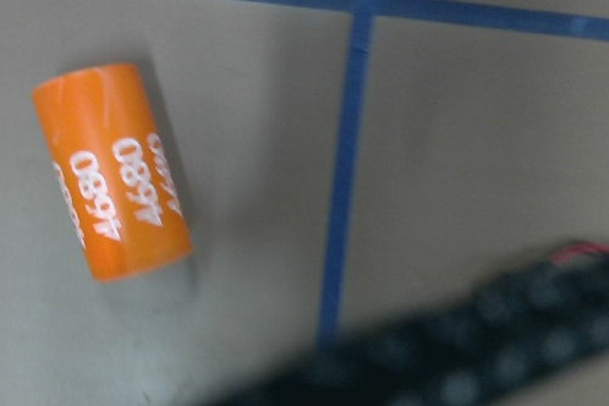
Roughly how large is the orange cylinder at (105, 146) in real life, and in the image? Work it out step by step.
Real size ≈ 8.3 cm
Edges: (82, 70), (143, 271)
Size in the image = √((143 - 82)² + (271 - 70)²) = 210 px
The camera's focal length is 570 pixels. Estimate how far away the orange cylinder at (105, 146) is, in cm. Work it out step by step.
Depth = focal length × real size / size in the image = 570 × 8.3 / 210 = 22.5 cm
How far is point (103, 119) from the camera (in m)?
0.223
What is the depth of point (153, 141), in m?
0.236
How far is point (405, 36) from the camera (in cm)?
25.8
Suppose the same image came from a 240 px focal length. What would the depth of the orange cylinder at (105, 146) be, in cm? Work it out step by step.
Depth = focal length × real size / size in the image = 240 × 8.3 / 210 = 9.5 cm
